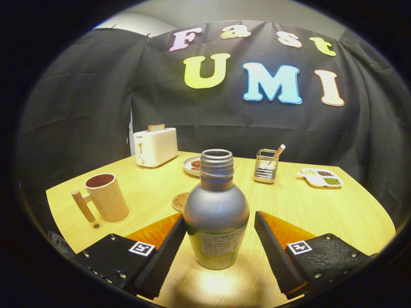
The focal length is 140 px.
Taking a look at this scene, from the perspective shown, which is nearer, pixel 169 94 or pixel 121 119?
pixel 169 94

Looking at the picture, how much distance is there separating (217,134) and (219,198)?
72.0 cm

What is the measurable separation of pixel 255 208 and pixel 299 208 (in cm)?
10.9

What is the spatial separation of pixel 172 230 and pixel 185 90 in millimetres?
916

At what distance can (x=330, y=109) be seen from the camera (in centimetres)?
49.0

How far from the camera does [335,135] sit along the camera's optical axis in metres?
0.506

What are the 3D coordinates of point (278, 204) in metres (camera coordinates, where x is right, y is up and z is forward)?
(0.172, -0.138, 0.282)

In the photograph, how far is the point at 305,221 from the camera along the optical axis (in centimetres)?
20.3

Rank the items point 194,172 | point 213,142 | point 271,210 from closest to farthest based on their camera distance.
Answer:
point 271,210
point 194,172
point 213,142

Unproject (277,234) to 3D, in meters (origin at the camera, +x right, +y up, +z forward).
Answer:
(0.057, -0.076, 0.085)

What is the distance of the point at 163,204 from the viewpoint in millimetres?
312

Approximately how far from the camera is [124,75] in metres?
0.903

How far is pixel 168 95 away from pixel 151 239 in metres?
0.993

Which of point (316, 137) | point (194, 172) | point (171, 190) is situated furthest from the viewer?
point (316, 137)

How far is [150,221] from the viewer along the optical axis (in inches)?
9.56

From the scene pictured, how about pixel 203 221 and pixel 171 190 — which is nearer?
pixel 203 221

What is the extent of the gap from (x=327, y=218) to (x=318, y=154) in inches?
21.36

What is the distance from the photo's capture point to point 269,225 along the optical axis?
0.338 feet

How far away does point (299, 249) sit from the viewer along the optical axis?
0.052 m

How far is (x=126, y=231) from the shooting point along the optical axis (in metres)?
0.199

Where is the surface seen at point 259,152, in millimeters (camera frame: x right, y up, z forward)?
(172, 8, 427)

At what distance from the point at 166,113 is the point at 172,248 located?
96.2 centimetres
